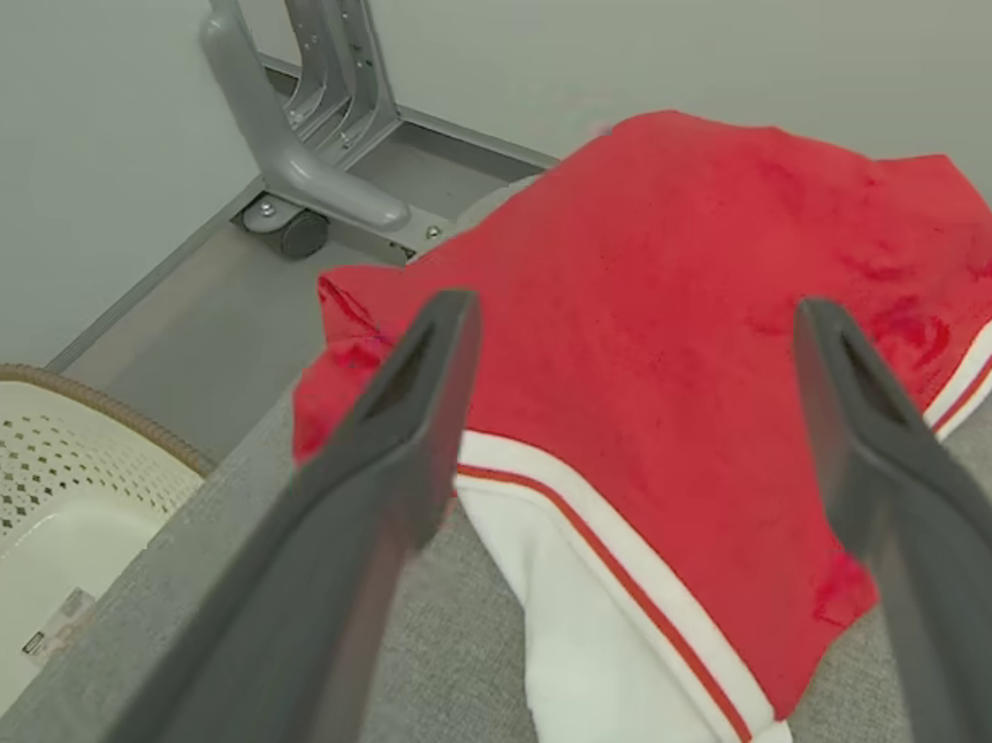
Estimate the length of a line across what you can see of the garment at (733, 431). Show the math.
Physical size ≈ 15.1 cm
Opposite edges: (542, 179), (866, 607)
Size in pixels = sqrt((866 - 542)^2 + (607 - 179)^2) = 537 px
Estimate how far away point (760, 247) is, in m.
0.234
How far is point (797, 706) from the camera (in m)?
0.191
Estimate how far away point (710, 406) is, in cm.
21.3
